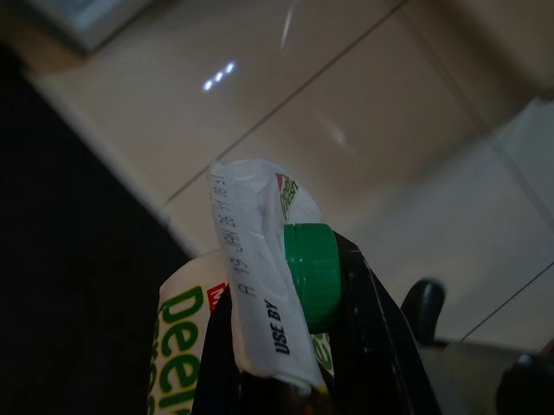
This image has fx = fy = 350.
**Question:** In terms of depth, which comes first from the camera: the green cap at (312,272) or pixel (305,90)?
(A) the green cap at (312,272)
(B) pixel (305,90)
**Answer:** A

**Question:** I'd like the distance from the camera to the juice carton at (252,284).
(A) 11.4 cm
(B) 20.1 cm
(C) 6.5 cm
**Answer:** C

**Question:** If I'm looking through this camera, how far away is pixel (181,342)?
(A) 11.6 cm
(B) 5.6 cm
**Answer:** A

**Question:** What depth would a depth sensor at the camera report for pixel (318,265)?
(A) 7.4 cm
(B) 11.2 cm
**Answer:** A

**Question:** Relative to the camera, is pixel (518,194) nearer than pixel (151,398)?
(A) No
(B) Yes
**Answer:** A

